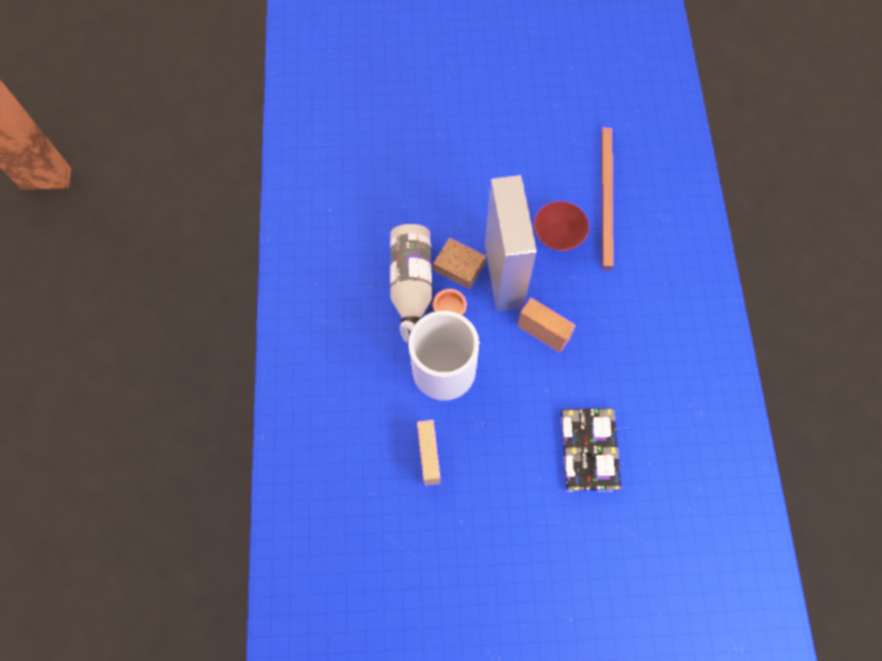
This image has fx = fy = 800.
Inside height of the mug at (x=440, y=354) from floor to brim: 11.1 cm
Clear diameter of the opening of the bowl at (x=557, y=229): 8.0 cm
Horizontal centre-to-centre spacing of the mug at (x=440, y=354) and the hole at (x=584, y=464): 23.6 cm
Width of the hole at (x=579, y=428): 1.7 cm
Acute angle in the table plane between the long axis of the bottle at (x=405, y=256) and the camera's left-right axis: 89°
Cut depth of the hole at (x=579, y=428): 0.5 cm
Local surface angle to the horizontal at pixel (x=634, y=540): 0°
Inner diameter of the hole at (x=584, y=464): 3.6 cm
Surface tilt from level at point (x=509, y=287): 90°
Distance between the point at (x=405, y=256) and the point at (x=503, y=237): 18.9 cm
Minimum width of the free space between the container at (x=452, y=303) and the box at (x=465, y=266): 1.9 cm
